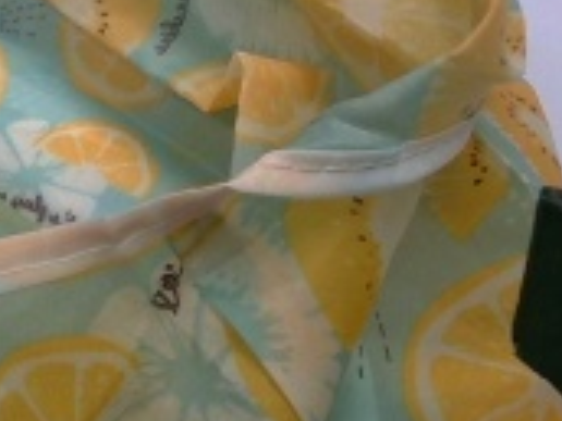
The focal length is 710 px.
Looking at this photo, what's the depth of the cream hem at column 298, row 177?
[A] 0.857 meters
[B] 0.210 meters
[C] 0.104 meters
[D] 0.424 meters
[C]
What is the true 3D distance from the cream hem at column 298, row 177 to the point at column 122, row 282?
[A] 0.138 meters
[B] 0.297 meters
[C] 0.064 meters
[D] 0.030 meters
[D]
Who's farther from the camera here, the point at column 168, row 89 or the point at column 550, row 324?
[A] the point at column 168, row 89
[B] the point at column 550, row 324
[A]
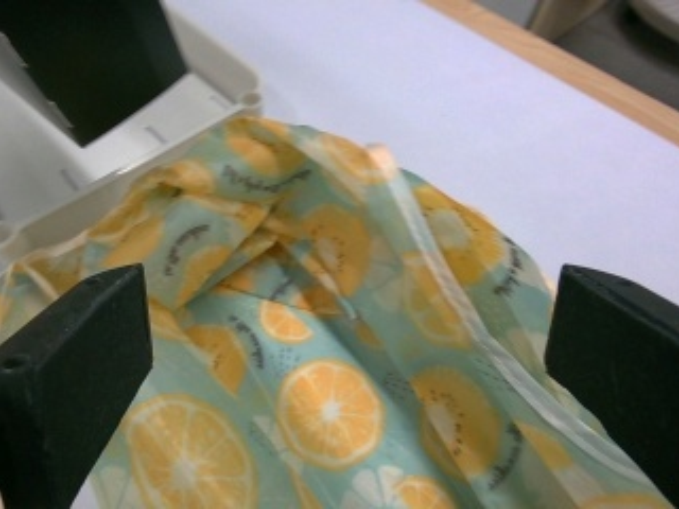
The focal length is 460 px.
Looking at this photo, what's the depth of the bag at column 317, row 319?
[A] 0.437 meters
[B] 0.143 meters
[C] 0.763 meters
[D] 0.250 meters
[D]
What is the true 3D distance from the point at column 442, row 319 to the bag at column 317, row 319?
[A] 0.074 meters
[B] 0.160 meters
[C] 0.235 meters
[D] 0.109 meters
[A]
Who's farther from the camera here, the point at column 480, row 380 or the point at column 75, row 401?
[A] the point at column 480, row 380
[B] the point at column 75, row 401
[A]
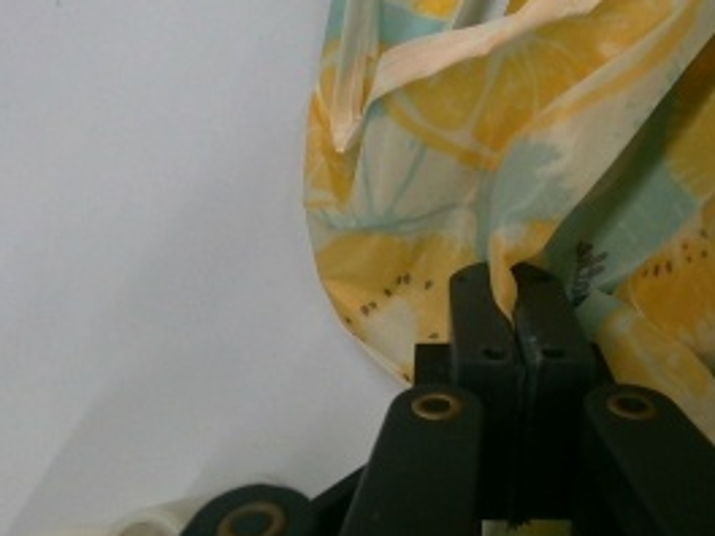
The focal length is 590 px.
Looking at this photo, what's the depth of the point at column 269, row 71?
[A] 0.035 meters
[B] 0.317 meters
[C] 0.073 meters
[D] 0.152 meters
[D]
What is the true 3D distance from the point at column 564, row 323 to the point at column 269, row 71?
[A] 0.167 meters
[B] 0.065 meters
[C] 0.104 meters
[C]
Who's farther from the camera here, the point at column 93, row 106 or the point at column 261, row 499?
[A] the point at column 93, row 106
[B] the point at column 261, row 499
[A]
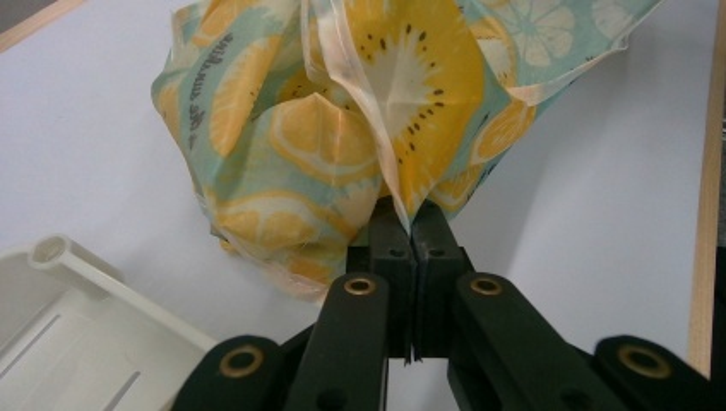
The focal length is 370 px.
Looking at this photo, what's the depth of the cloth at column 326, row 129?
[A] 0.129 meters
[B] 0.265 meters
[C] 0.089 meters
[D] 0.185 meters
[C]
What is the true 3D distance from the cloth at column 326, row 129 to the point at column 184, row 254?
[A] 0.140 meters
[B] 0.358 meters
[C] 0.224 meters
[A]
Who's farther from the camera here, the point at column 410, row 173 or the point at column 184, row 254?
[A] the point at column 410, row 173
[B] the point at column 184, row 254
[B]
